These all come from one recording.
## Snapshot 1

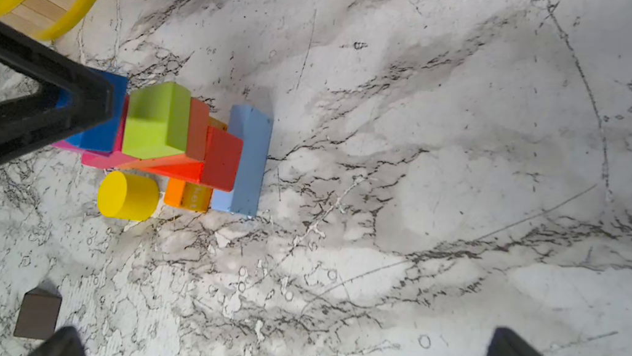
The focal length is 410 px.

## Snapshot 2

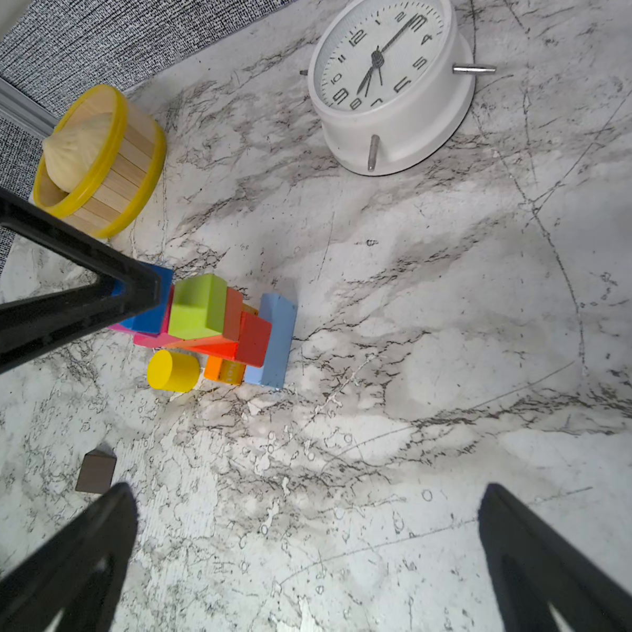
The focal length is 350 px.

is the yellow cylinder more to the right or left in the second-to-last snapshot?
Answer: Left
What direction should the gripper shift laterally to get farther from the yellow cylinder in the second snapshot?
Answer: Right
